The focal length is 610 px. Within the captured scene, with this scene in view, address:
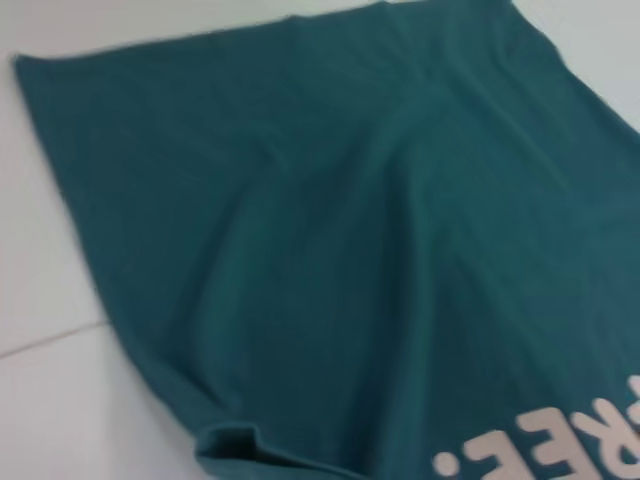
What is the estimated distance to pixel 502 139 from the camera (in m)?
0.552

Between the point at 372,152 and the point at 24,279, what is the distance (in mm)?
285

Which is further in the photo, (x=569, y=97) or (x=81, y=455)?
(x=569, y=97)

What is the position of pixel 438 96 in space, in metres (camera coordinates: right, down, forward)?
(0.118, -0.139, 0.579)

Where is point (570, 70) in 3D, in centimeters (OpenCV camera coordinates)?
(26.3, -17.8, 63.0)

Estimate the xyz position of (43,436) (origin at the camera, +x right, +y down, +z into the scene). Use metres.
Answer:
(-0.150, 0.107, 0.341)

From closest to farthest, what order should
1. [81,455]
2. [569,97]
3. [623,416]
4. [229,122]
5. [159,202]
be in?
[81,455]
[623,416]
[159,202]
[229,122]
[569,97]

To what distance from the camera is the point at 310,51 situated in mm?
599

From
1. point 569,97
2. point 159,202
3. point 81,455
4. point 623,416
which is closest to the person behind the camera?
point 81,455

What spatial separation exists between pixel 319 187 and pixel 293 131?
0.222 feet

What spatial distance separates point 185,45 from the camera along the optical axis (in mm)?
579

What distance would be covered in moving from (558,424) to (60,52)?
1.649 feet

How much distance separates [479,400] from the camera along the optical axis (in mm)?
387

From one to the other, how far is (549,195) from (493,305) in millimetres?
135

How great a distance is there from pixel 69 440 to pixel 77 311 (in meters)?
0.084

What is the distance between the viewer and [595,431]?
15.13 inches

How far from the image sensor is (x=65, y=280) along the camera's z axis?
1.329ft

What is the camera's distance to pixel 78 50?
55.7cm

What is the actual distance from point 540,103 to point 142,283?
1.359 feet

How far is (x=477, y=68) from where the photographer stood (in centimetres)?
61.6

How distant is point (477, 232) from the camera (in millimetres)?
478

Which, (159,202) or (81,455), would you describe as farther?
(159,202)

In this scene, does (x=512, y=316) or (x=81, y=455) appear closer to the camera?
(x=81, y=455)
